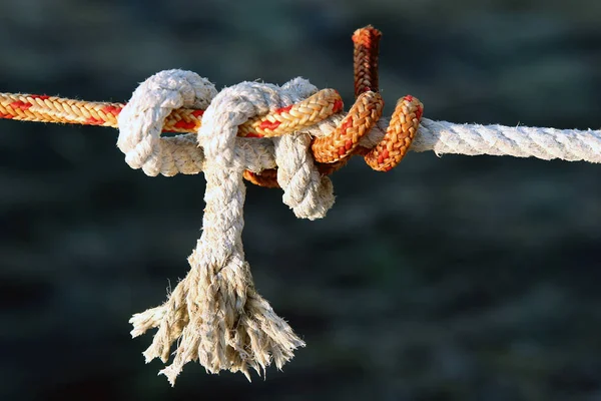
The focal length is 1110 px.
Find the distance between the white rope at (217, 255) and the camera. I need it in m.
Answer:
0.38
Find the distance between the spot at pixel (319, 172) and the camera. I need it in m.
Answer:
0.39
Find the distance between the spot at pixel (224, 230) and the camera. I need it in m.
Answer:
0.38
Find the distance between the spot at pixel (211, 163) and the camera. I need it in m.
Answer:
0.38
Find the distance between the spot at pixel (178, 137) and the camera. I need it in m.
Answer:
0.39
How far is the spot at pixel (178, 137) to the white rope at (217, 255)? I need it in m.
Answer:
0.04
